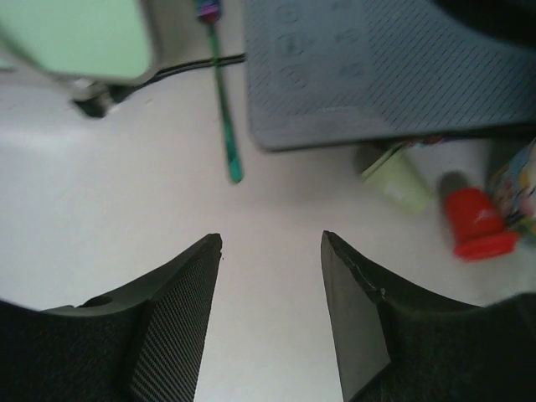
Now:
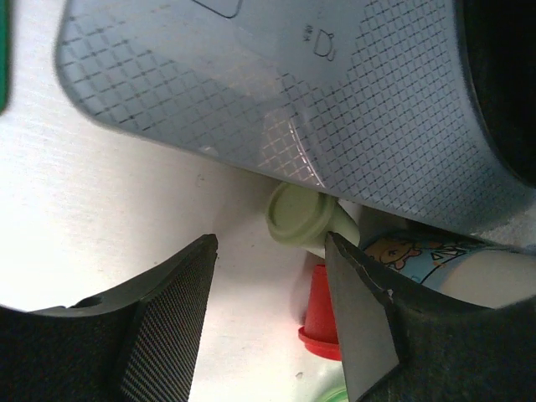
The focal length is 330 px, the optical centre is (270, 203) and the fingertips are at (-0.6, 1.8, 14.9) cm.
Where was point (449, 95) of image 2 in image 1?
[449, 36]
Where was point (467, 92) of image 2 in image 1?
[460, 22]
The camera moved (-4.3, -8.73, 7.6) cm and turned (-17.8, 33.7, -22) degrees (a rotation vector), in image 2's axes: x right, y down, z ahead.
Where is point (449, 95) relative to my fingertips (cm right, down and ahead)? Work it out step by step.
Same point in image 1: (449, 36)
Lens distortion: small
Corrected for the turn = (449, 36) rotated by (17.8, -33.7, 22) degrees = (322, -21)
Disparity in x = 322 - 449 = -127 px
Pixels from centre = 322 - 270 = 52 px
Depth = (focal length * move right - pixels from centre * move ahead) / disparity = (330 * (-4.3) - 52 * 7.6) / (-127) = (-1419 - 395.2) / (-127) = -1814.2 / (-127) = 14.3 cm
Right of the camera = (x - centre x) * depth / focal length = (449 - 270) * 14.3 / 330 = 7.8 cm
Down from the camera = (y - centre y) * depth / focal length = (95 - 203) * 14.3 / 330 = -4.7 cm
Offset = (right, down, depth) - fingertips = (7.8, -4.7, 14.3) - (-0.6, 1.8, 14.9) = (8.4, -6.5, -0.6) cm
If I closed now, would that point be between the fingertips? no
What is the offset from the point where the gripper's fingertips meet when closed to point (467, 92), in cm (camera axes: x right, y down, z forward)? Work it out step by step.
Same point in image 1: (460, 22)
Lens distortion: small
Corrected for the turn = (460, 22) rotated by (17.8, -33.7, 22) degrees = (335, -28)
Disparity in x = 335 - 467 = -132 px
Pixels from centre = 335 - 270 = 65 px
Depth = (focal length * move right - pixels from centre * move ahead) / disparity = (330 * (-4.3) - 65 * 7.6) / (-132) = (-1419 - 494) / (-132) = -1913 / (-132) = 14.5 cm
Right of the camera = (x - centre x) * depth / focal length = (467 - 270) * 14.5 / 330 = 8.7 cm
Down from the camera = (y - centre y) * depth / focal length = (92 - 203) * 14.5 / 330 = -4.9 cm
Offset = (right, down, depth) - fingertips = (8.7, -4.9, 14.5) - (-0.6, 1.8, 14.9) = (9.3, -6.7, -0.4) cm
If I closed now, would that point be between the fingertips? no
